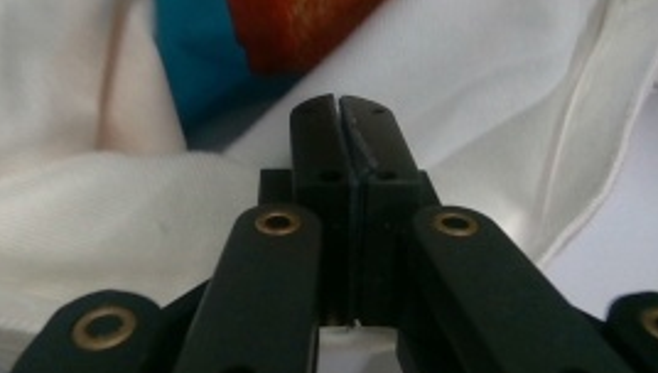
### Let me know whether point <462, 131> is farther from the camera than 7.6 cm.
Yes

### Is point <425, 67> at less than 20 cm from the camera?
Yes

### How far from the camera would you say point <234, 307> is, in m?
~0.062 m

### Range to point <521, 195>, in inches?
~6.3 in

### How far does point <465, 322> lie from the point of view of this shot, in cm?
~6.2 cm

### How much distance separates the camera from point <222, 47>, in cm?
~14.0 cm

